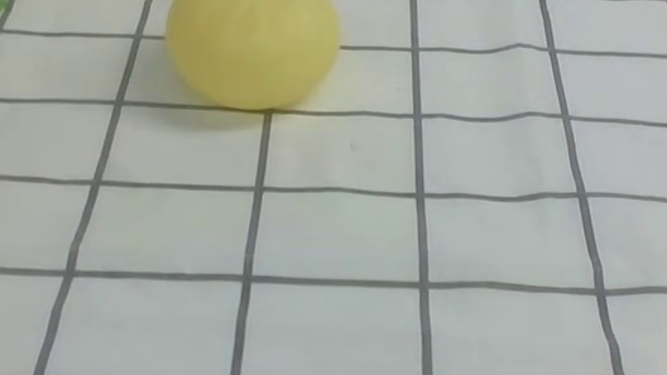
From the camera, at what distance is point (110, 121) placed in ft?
1.196

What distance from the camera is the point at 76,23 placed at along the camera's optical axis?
0.412 meters

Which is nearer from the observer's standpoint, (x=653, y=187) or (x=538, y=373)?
(x=538, y=373)

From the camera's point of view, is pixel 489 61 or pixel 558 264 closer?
pixel 558 264

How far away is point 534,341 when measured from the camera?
291 mm

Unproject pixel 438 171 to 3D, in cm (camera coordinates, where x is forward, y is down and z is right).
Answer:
(34.7, -0.5, 3.2)

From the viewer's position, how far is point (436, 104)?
37.6 centimetres

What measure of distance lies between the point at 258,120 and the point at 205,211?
0.156 feet

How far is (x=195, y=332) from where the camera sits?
11.51 inches

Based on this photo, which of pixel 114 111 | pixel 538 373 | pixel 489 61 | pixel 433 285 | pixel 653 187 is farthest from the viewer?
pixel 489 61

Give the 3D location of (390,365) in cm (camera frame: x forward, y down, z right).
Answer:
(28.4, 4.5, 1.4)

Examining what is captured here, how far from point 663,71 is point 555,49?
1.47 inches

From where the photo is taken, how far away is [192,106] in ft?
1.222

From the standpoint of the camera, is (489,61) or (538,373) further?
(489,61)

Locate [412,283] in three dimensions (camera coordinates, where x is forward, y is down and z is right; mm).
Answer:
(308, 26, 21)

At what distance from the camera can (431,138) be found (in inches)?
14.18

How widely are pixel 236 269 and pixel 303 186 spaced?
0.041 meters

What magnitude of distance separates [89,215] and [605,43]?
19.1 cm

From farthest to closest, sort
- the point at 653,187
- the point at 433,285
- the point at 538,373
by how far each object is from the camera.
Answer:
1. the point at 653,187
2. the point at 433,285
3. the point at 538,373

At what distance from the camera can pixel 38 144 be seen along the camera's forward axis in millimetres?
355

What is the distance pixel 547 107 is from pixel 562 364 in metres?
0.113

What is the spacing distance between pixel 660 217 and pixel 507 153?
0.168ft

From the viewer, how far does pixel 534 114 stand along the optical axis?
0.371 metres
